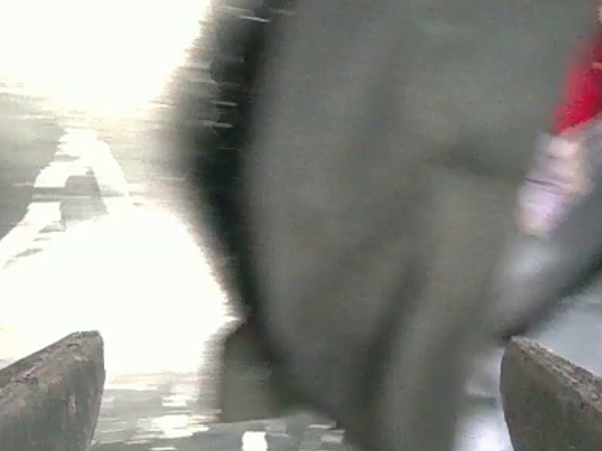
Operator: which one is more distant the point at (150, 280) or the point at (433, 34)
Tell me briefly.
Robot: The point at (150, 280), by depth.
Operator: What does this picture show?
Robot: It is a very blurry close view of a large dark grey shape, with bright glare on the left, a patch of red at the upper right and gripper tips in the bottom corners.
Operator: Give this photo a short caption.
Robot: Blurry gripper view of a dark grey shape
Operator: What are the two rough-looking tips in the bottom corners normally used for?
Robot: They are used for gripping and holding things.
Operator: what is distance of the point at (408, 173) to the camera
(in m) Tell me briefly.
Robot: Roughly 0.252 metres from the viewpoint.
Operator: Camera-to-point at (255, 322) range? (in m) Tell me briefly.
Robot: Approximately 0.307 metres.
